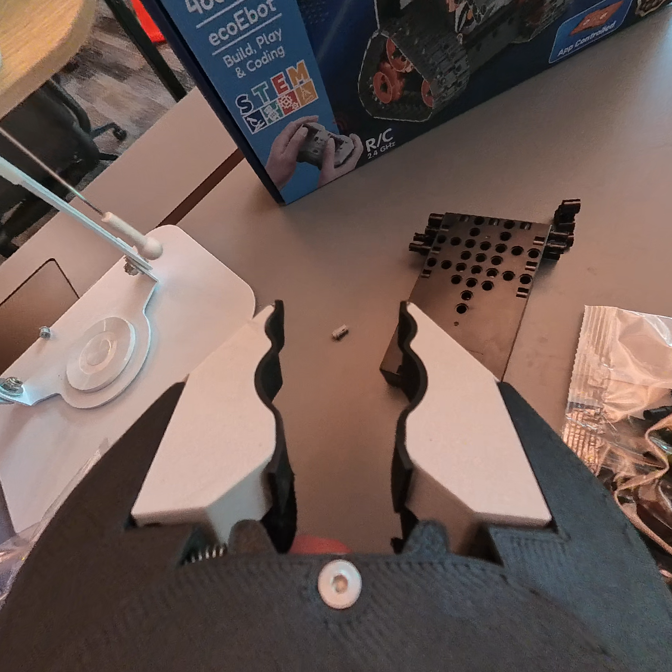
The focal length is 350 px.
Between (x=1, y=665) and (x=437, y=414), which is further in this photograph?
(x=437, y=414)

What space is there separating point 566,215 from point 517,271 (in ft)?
0.166

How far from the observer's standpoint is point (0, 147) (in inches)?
38.58

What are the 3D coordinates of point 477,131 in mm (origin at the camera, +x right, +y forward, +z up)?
(105, 256, 150)

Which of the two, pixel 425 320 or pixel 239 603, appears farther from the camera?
pixel 425 320

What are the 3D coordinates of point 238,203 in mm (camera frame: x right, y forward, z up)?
(-85, 311, 117)

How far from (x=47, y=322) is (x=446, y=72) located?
0.390 meters

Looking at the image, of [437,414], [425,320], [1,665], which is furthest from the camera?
[425,320]

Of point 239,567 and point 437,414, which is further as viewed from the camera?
point 437,414

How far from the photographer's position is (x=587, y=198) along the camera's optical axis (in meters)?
0.206

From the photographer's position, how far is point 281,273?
260 mm

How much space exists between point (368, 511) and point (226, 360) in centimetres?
11.9

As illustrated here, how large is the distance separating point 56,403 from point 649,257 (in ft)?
1.324

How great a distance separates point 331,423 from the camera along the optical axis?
19.9cm

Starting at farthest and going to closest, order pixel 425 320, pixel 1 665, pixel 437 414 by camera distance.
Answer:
pixel 425 320
pixel 437 414
pixel 1 665

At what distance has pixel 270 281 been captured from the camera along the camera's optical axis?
26.0cm

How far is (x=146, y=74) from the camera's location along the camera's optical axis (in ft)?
7.803

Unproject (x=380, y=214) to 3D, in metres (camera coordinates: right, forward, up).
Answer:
(0.033, 0.253, 0.088)

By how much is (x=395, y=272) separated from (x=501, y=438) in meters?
0.166

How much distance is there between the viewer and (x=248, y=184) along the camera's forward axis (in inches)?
12.52

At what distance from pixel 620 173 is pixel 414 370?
8.31 inches

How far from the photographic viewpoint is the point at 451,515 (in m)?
0.063

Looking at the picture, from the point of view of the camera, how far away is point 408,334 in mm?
119
